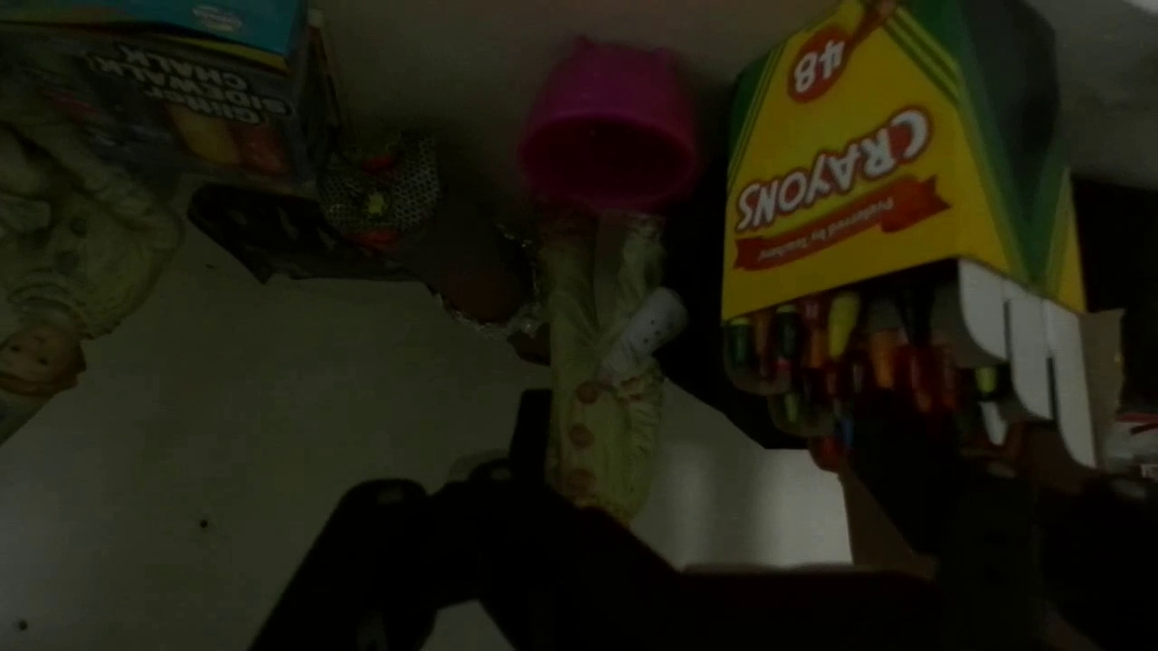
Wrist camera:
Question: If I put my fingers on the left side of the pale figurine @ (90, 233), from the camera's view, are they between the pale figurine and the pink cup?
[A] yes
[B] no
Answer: B

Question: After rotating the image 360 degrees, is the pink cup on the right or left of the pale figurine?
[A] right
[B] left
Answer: A

